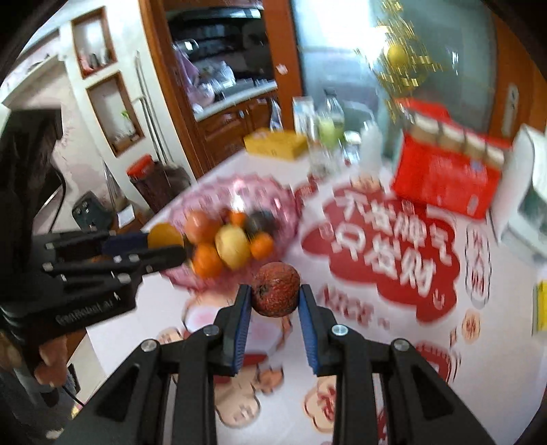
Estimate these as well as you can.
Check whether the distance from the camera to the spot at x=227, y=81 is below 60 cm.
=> No.
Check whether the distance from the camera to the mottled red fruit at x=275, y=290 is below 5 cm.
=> No.
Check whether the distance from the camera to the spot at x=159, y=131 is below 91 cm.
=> No.
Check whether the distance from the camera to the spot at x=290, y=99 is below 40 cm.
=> No.
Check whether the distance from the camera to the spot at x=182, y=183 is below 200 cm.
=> Yes.
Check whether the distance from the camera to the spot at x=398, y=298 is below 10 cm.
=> No.
